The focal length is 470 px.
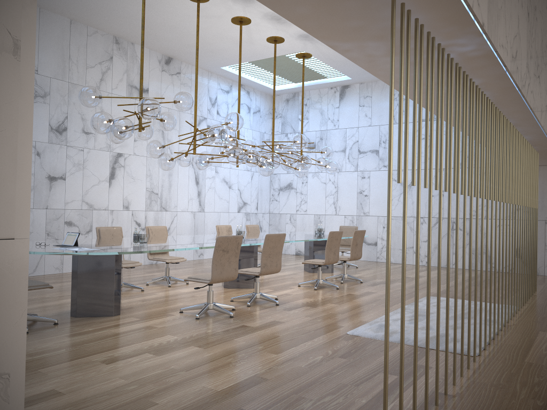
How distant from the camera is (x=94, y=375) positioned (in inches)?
144

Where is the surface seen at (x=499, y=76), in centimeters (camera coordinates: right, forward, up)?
(193, 404, 110)

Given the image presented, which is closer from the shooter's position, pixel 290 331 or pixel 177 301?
pixel 290 331

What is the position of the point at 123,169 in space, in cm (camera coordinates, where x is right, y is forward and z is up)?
(-329, 1042, 78)

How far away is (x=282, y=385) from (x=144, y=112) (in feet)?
12.0

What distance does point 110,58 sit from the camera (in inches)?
397

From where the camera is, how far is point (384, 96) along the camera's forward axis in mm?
12969

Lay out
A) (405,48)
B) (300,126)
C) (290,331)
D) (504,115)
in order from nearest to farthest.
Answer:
(405,48)
(290,331)
(504,115)
(300,126)

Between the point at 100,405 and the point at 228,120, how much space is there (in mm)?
4679

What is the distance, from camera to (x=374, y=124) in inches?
516

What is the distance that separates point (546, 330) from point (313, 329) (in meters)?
2.72

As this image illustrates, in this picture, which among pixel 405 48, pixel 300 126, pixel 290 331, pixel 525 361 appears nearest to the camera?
pixel 405 48

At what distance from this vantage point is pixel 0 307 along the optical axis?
60 centimetres

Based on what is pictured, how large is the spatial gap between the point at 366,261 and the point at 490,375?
9.21 metres

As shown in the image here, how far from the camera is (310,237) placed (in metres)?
8.75

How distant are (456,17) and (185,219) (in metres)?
9.83

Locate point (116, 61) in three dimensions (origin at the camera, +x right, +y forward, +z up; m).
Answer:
(-3.39, 10.23, 3.10)

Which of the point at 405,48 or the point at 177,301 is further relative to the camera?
the point at 177,301

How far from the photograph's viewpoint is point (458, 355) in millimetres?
4397

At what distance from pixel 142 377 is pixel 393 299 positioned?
459 cm

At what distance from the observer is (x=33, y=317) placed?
16.8 feet

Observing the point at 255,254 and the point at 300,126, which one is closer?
the point at 255,254

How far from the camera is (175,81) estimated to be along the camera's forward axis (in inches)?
459
